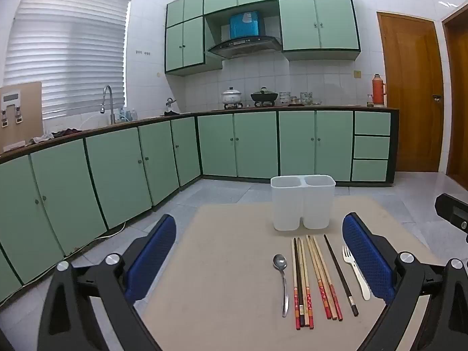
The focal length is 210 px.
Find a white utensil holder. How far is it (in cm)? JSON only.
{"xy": [306, 197], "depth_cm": 45.6}
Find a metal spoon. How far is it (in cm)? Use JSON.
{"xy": [279, 261], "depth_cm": 36.9}
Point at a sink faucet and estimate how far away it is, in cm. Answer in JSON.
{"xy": [112, 119], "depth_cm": 154.8}
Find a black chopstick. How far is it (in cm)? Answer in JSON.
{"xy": [346, 287], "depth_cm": 28.1}
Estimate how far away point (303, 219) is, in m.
0.49
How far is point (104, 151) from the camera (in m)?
1.13
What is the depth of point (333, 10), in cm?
158.4
